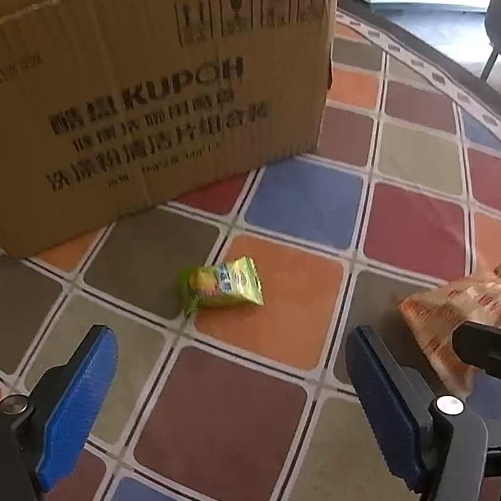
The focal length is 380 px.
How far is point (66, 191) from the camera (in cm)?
19.8
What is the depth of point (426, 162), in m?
0.254
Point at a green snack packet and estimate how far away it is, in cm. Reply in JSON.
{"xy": [227, 284], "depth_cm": 18.8}
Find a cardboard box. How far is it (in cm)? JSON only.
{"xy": [88, 88], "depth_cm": 15.6}
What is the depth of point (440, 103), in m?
0.299
